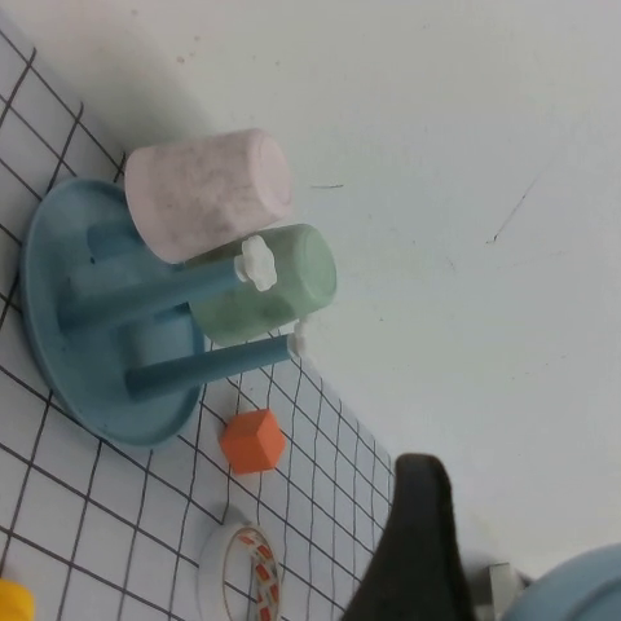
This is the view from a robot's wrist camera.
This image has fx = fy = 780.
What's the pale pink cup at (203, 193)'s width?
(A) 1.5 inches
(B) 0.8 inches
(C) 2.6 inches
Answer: C
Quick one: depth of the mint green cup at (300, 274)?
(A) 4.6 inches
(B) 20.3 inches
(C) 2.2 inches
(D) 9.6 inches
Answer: B
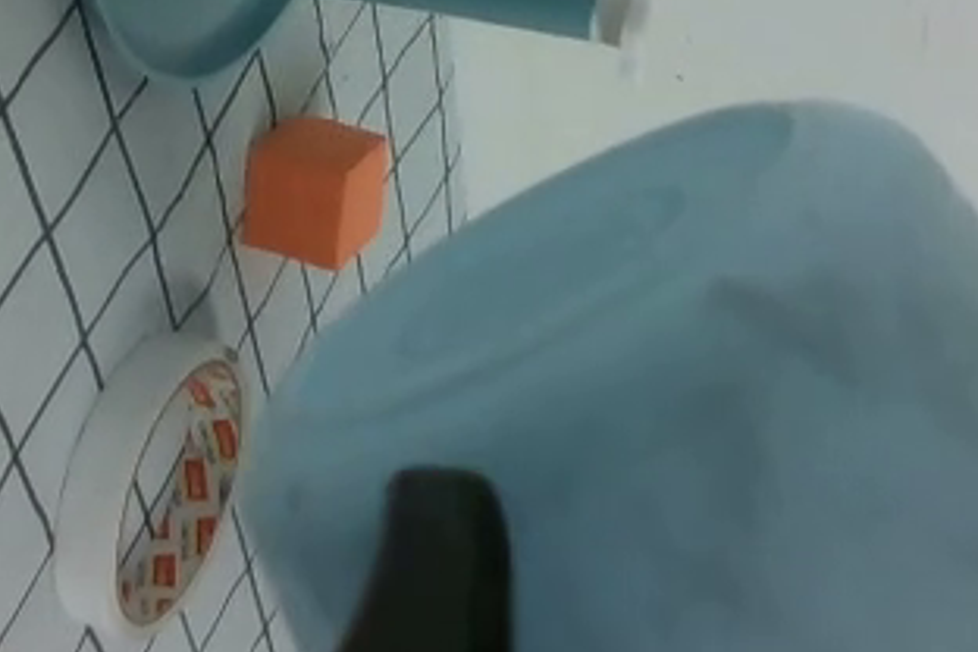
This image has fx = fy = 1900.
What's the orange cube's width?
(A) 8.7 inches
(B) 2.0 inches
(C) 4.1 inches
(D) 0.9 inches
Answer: B
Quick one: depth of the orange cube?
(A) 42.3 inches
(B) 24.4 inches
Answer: B
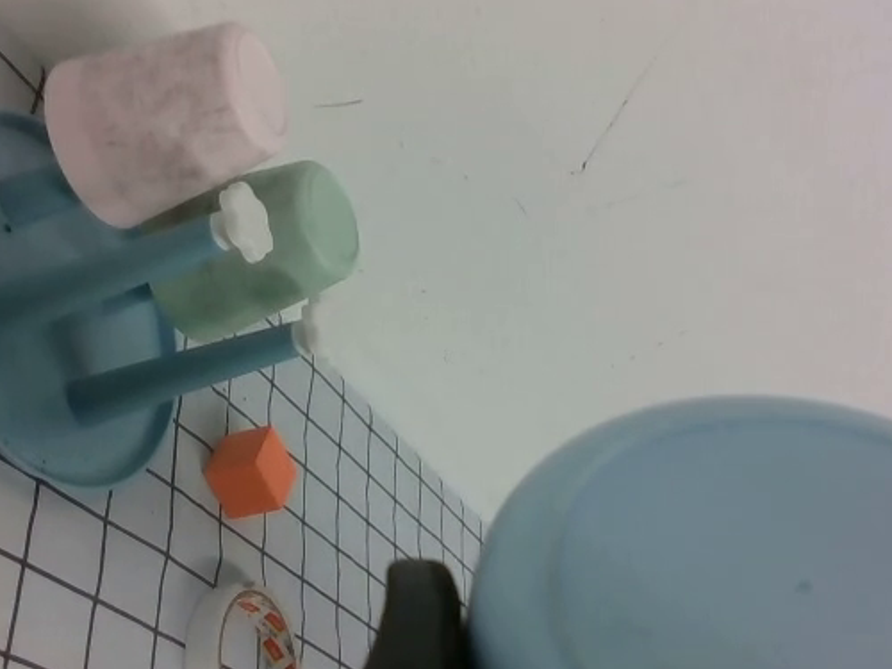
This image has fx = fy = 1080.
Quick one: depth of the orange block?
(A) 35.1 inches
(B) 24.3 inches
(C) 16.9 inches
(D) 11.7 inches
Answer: B
